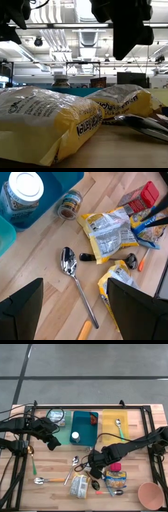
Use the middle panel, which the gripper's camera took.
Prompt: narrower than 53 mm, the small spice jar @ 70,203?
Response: Yep

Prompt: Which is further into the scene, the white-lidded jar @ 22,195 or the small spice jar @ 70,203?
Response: small spice jar

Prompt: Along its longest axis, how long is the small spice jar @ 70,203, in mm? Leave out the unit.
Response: 63

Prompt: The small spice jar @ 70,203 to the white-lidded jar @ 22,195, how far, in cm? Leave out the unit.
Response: 14.0

